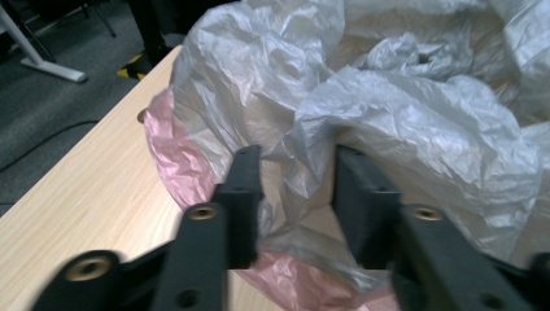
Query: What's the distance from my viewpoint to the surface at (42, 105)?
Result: About 153 cm
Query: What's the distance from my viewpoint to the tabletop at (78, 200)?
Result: About 43 cm
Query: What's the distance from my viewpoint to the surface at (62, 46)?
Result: About 192 cm
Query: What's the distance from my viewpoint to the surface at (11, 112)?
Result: About 150 cm
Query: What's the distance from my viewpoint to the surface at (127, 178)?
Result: About 45 cm
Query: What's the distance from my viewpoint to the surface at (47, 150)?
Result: About 132 cm
